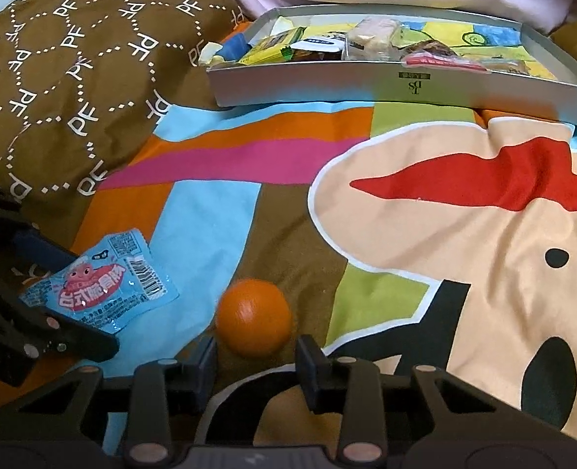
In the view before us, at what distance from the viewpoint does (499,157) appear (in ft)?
0.671

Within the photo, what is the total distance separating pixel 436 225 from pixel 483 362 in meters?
0.081

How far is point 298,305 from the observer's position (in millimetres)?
184

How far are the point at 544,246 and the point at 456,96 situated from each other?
0.136 meters

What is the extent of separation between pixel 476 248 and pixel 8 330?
0.733 ft

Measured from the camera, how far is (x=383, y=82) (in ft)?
0.816

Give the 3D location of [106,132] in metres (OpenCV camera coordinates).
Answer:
(-0.153, -0.090, 0.275)

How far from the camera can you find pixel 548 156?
0.181 m

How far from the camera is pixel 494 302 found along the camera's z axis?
16.3cm

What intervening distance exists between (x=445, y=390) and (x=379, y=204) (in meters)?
0.141

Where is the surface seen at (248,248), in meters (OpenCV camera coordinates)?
(-0.023, 0.008, 0.213)

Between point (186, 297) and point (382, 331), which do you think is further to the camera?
point (186, 297)

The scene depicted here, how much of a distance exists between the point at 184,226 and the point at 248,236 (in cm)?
4.2

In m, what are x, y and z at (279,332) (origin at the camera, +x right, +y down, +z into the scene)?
(-0.003, 0.037, 0.137)

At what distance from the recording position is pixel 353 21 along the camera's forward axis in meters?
0.423

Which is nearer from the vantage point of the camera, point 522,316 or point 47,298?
point 522,316

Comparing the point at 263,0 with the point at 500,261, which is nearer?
the point at 500,261

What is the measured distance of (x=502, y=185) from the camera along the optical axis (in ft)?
0.622

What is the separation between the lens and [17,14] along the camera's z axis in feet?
1.017

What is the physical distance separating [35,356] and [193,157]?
0.601ft

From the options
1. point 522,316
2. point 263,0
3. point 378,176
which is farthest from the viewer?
point 263,0

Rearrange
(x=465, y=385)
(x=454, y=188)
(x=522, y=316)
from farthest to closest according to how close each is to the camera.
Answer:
(x=454, y=188) > (x=522, y=316) > (x=465, y=385)

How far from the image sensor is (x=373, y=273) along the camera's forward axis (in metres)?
0.190
